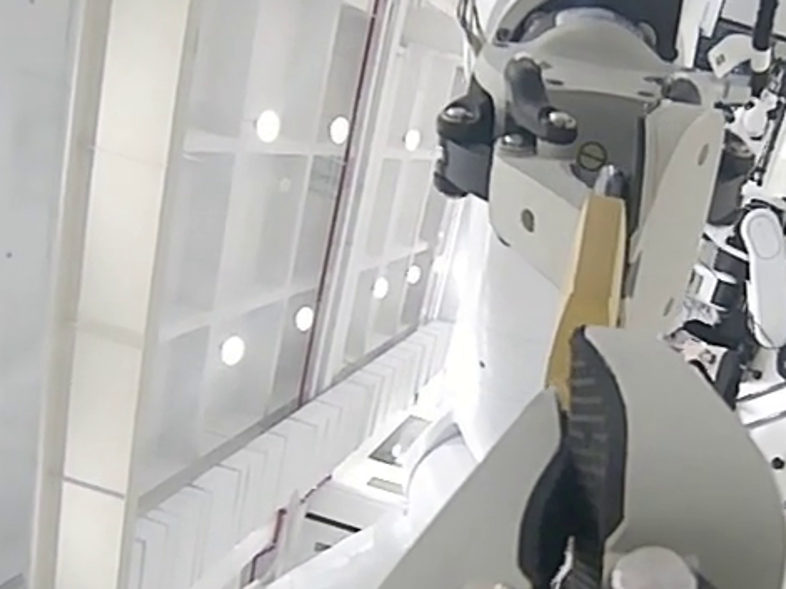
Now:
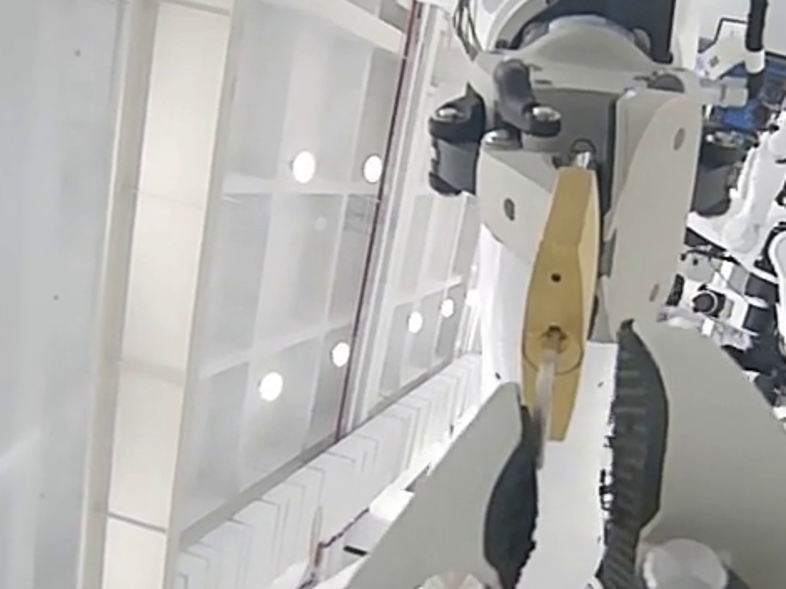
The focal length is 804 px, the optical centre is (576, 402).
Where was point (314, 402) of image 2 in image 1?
[277, 368]
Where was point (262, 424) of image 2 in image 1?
[223, 389]
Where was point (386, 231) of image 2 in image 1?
[352, 194]
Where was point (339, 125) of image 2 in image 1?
[305, 84]
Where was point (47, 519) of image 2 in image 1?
[1, 483]
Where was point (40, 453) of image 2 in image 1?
out of view
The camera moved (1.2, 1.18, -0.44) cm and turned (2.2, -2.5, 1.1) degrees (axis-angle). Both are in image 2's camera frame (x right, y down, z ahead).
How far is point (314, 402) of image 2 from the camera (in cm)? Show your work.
Same point in image 1: (277, 368)
Lens distortion: small
With the camera's turn undone = (277, 368) rotated by (-2.2, 2.5, -1.1) degrees = (316, 404)
Disparity in x = 316 - 314 = 2 px, too small to triangulate
Depth by eye ≈ 563.6 cm
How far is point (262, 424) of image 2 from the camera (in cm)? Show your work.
Same point in image 1: (223, 389)
Lens distortion: small
With the camera's turn undone = (223, 389) rotated by (-2.2, 2.5, -1.1) degrees = (264, 426)
Disparity in x = 264 - 262 = 2 px, too small to triangulate
Depth by eye ≈ 512.6 cm
